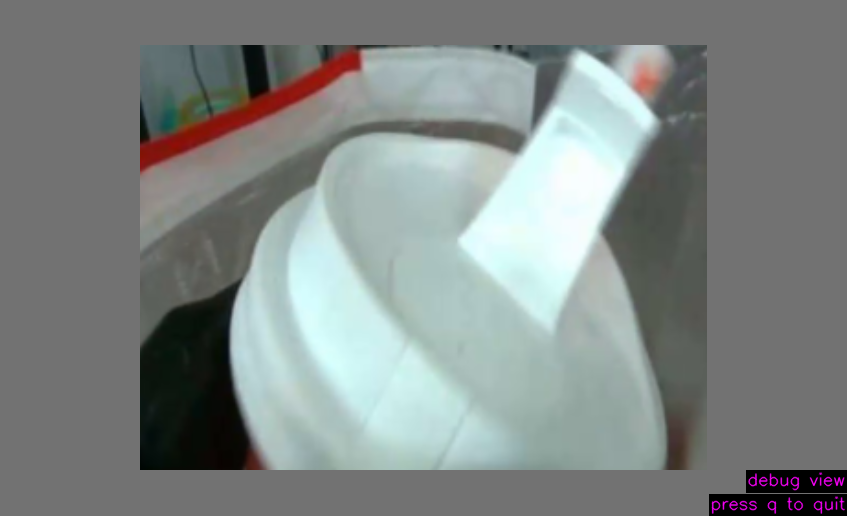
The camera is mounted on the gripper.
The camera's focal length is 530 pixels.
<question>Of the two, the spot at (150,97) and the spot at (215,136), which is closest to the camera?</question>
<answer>I'd say the spot at (215,136).</answer>
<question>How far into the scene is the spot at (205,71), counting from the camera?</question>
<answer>117.6 cm.</answer>
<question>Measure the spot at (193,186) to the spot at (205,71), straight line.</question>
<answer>approx 106.0 cm</answer>
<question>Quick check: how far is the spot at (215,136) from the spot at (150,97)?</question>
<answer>About 87.8 cm.</answer>
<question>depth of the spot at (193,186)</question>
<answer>22.3 cm, roughly.</answer>
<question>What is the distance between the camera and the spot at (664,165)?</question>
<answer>It's about 28.4 cm away.</answer>
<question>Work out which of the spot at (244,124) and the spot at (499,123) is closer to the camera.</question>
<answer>Should be the spot at (244,124).</answer>
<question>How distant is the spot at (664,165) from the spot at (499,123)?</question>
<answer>Roughly 9.6 cm.</answer>
